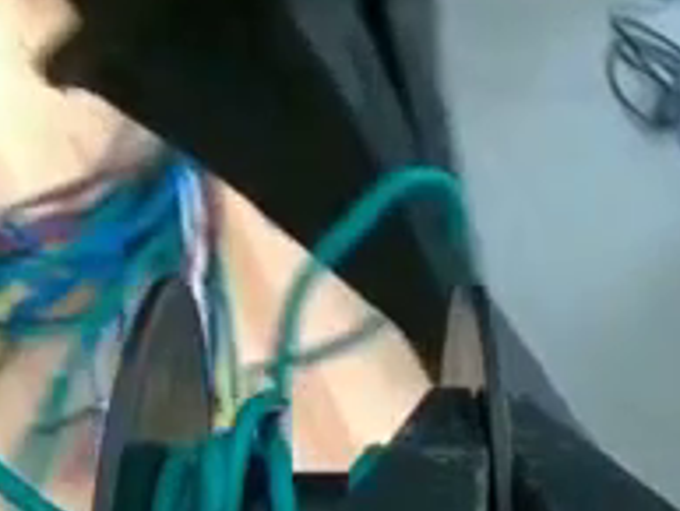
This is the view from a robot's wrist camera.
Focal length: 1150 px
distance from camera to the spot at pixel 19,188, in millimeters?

Looks like 408 millimeters.

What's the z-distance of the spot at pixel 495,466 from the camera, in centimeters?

About 8.9 centimeters.

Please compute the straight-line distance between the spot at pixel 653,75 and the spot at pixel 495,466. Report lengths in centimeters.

Just about 269.3 centimeters.

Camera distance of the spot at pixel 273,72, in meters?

Somewhere near 0.186 meters.

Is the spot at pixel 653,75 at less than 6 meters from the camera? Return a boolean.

true

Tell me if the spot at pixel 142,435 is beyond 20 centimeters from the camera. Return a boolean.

false

